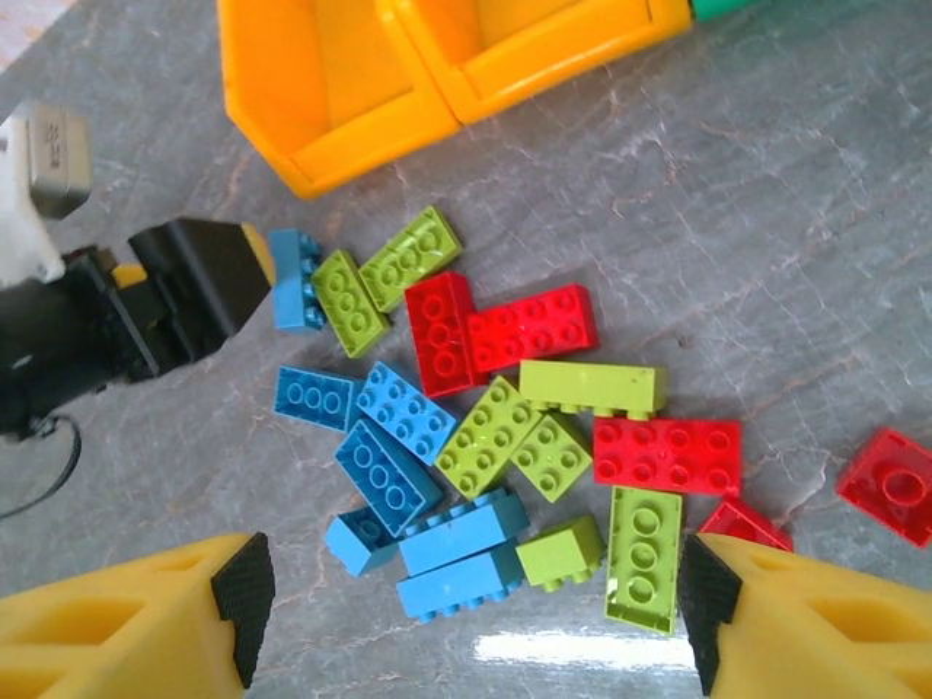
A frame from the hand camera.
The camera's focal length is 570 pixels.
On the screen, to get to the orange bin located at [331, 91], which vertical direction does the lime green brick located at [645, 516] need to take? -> up
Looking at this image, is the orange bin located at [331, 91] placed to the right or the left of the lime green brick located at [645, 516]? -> left
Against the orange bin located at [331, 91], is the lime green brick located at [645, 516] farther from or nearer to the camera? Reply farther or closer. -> closer
